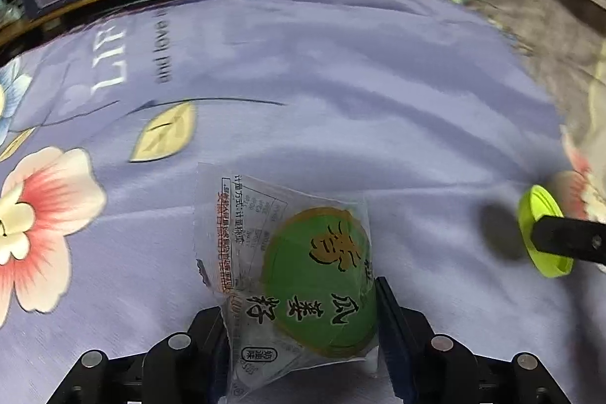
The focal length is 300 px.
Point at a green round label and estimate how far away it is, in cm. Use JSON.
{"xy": [318, 264], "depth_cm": 9.5}
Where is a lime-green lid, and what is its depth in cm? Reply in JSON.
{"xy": [538, 202], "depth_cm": 13.7}
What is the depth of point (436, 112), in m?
0.246
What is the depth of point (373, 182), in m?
0.203
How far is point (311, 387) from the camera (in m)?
0.135
